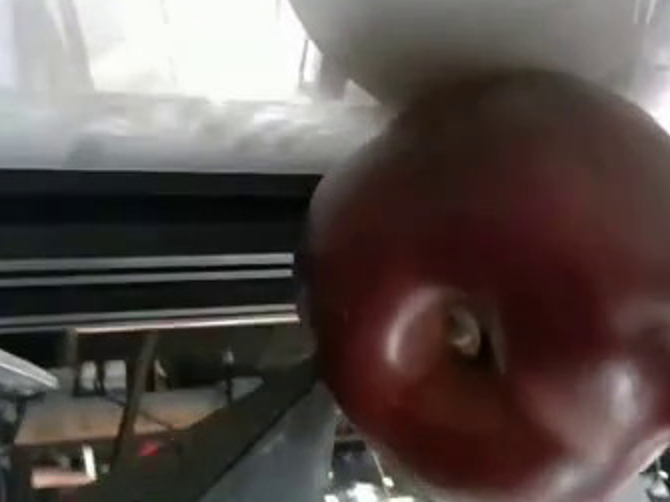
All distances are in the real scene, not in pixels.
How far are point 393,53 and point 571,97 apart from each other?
0.032 metres

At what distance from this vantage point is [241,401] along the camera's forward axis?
0.090m

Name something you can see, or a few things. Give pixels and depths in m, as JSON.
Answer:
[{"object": "dark red apple", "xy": [523, 293], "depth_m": 0.078}]

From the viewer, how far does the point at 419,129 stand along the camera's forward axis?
0.093 meters

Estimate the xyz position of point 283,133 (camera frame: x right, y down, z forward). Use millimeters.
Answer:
(-9, -23, 132)

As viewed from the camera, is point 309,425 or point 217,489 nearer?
point 217,489

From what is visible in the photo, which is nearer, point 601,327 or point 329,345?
point 601,327

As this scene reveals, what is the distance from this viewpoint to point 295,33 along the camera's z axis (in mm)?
103

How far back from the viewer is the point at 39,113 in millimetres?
122

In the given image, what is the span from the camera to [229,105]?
122 millimetres

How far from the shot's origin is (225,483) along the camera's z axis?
7.1 cm

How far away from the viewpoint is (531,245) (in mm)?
78

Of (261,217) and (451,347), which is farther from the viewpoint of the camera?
(261,217)

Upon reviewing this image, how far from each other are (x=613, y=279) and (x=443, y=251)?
2.2 centimetres

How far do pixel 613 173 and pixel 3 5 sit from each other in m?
0.084

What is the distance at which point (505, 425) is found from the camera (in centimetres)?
8.2

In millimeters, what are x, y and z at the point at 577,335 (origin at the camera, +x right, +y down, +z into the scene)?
(30, 10, 76)

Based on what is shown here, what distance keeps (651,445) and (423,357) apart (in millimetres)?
34
